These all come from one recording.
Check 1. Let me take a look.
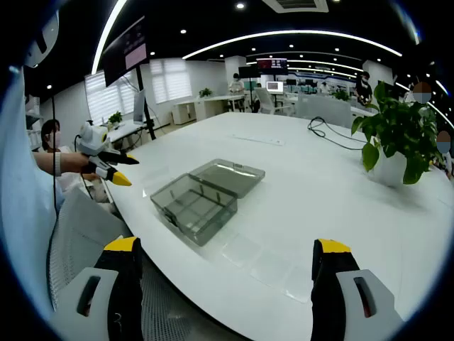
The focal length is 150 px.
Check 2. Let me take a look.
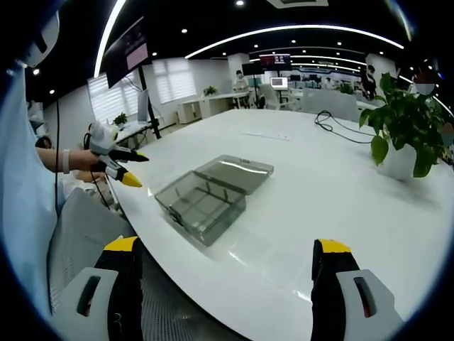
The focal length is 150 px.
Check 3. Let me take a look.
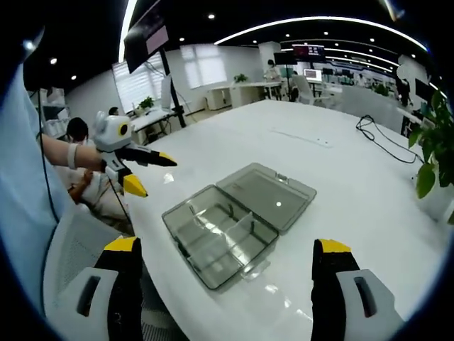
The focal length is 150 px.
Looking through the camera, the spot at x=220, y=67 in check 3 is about 4.358 m away.
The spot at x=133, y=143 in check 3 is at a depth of 0.292 m.
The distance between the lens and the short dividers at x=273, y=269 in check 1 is 0.188 m.
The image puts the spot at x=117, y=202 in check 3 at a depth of 0.795 m.
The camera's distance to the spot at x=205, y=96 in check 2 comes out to 3.992 m.
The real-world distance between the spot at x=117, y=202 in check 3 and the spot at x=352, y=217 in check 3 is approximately 1.142 m.
